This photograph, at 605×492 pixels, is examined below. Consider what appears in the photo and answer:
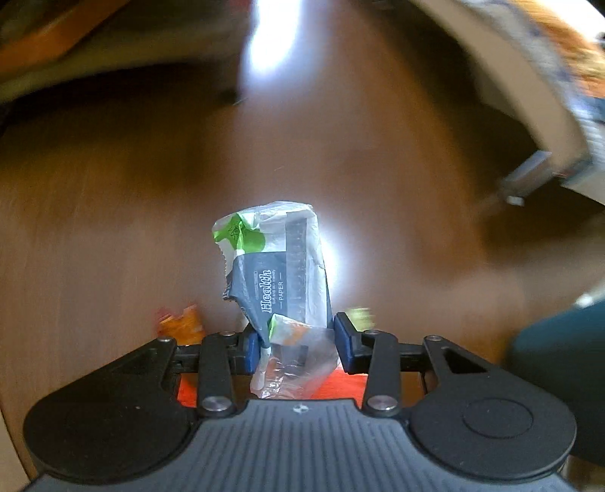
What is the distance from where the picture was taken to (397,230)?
33.5cm

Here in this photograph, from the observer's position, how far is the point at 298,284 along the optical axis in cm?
12.7

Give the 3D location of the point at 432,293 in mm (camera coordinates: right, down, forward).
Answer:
(161, 51, 319)

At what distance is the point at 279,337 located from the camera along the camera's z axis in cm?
12.3

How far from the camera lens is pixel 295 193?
0.311 metres

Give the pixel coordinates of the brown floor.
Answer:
(113, 211)

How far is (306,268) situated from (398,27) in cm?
91.1

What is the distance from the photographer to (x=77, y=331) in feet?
0.661

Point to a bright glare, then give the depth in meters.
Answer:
[270,36], 0.421 meters

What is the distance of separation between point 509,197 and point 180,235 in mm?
578

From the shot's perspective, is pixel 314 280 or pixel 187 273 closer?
pixel 314 280

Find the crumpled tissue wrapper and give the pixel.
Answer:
(278,273)

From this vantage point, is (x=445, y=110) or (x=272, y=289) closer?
(x=272, y=289)

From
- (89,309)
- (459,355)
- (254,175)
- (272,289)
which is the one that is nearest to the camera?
(459,355)

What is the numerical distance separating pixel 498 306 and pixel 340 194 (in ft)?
0.964

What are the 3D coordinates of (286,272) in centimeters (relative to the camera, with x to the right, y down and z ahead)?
(-0.7, 0.9, 12.6)

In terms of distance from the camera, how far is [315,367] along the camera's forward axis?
0.129 metres

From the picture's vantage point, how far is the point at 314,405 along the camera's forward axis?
6.1cm

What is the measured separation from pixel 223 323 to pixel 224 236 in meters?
0.147

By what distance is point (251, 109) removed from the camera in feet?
1.114
